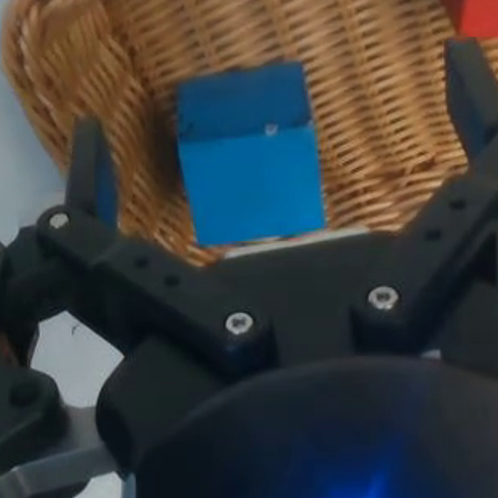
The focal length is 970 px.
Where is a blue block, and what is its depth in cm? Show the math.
Position in the image: (248, 136)
Opposite edges: (236, 72), (261, 236)
Size in the image = √((261 − 236)² + (236 − 72)²) = 166 px
True size ≈ 6.5 cm
Depth = focal length × true size ÷ size in the image = 970 × 6.5 ÷ 166 = 38.0 cm
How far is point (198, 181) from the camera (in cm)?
36.2
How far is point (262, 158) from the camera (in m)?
0.35
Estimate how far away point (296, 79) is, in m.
0.37
